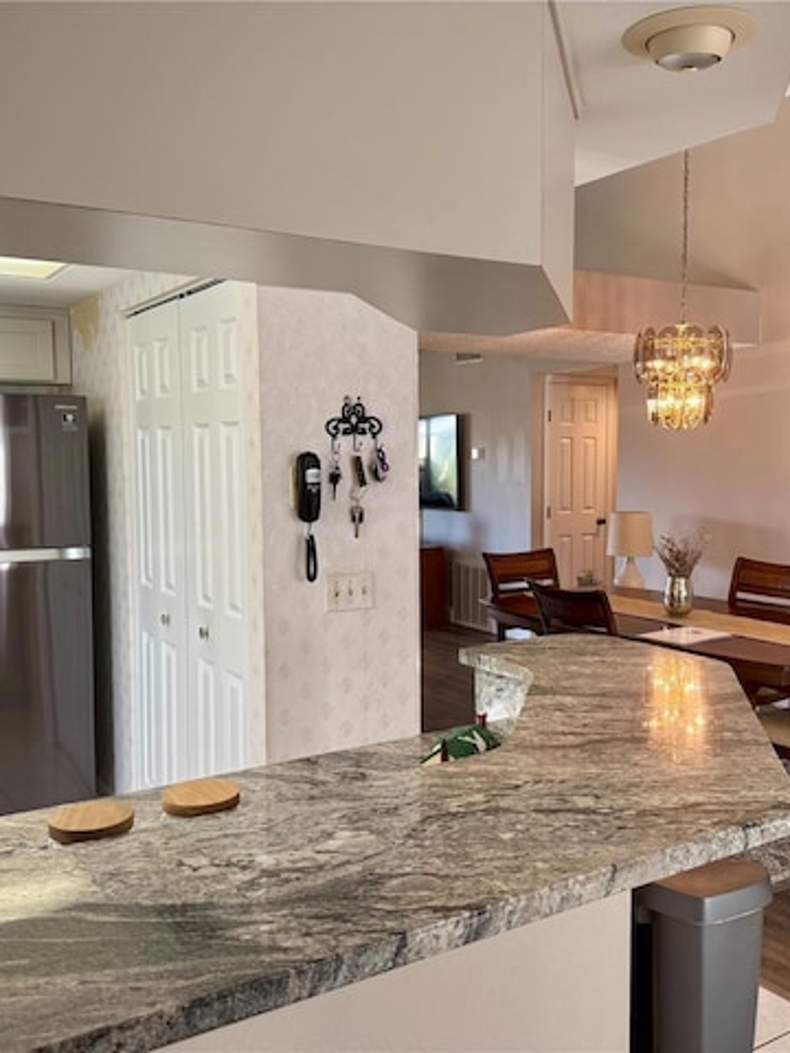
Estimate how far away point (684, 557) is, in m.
4.367
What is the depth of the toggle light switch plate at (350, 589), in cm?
277.9
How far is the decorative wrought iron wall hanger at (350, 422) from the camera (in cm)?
276.2
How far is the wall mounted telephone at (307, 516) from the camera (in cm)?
267.0
